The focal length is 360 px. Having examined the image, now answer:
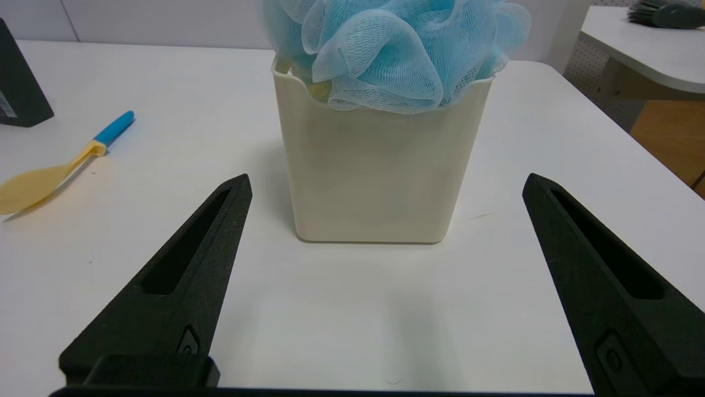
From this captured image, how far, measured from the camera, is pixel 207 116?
0.411m

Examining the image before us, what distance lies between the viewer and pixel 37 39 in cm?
62.0

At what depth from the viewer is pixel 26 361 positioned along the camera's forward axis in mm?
186

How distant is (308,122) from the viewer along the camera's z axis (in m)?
0.190

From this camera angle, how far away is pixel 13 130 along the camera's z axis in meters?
0.380

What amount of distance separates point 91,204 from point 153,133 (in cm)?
11.7

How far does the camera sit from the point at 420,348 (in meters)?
0.196

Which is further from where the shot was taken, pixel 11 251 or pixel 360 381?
pixel 11 251

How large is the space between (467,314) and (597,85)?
0.907 m

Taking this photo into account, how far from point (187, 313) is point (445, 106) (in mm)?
151

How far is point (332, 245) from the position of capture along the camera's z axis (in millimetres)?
257

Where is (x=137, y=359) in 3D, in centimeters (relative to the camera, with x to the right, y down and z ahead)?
(-3.5, 2.5, 5.6)

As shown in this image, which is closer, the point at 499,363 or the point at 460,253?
the point at 499,363

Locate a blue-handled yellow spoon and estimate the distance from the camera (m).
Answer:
(61, 165), 0.330 m

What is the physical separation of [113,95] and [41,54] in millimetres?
235

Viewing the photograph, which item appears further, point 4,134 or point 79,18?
point 79,18

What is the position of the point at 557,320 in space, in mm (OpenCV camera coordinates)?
(120, 71, 211)

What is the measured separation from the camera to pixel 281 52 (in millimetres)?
184

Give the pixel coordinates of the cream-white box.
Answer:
(380, 170)
